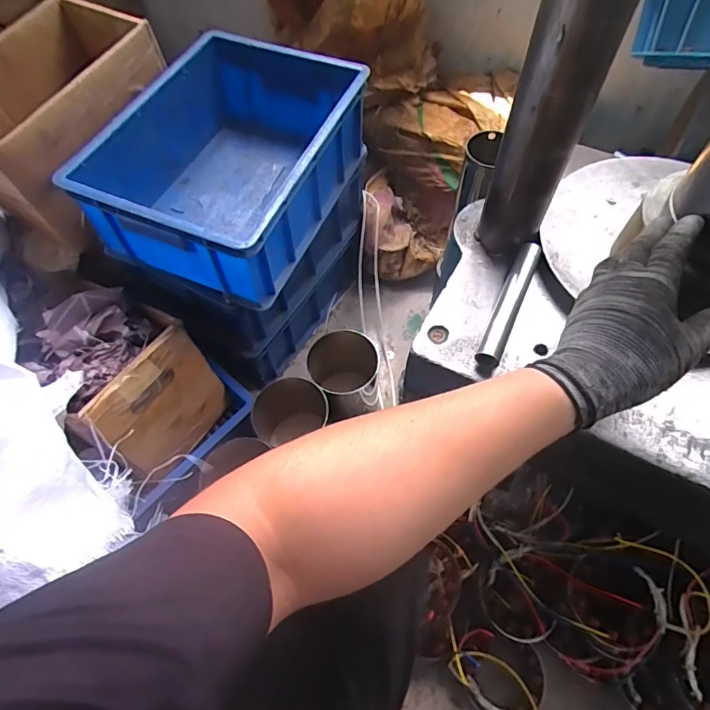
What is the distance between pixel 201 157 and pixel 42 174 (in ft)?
0.88

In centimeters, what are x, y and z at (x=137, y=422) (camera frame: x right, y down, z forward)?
(-31.3, 9.7, 67.7)

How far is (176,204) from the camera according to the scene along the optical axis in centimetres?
79.5

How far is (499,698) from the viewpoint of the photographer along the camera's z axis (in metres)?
0.71

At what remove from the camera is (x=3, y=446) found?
0.49 meters

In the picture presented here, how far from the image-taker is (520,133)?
417mm

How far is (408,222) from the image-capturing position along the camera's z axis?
1.01 meters

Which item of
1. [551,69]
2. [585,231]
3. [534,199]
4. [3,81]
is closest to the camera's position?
[551,69]

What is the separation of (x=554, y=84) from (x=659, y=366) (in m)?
0.23

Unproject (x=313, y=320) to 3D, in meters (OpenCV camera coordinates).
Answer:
(-0.088, -0.074, 1.011)

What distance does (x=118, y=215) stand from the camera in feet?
2.06

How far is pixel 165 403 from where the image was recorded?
2.324ft

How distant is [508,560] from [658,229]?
0.46 m

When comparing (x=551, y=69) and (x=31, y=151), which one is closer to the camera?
(x=551, y=69)

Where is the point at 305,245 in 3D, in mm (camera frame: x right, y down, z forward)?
(-79, -175, 753)

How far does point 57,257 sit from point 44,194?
13.7 centimetres

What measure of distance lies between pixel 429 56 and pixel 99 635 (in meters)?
1.07

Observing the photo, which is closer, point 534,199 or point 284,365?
point 534,199

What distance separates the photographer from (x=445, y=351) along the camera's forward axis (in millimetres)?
474

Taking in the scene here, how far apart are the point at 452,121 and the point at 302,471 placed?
83.1 centimetres

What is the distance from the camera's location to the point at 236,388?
0.79 m

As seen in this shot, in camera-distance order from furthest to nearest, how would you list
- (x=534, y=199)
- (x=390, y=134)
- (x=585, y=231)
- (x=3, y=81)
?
(x=390, y=134)
(x=3, y=81)
(x=585, y=231)
(x=534, y=199)

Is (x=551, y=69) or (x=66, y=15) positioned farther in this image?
(x=66, y=15)
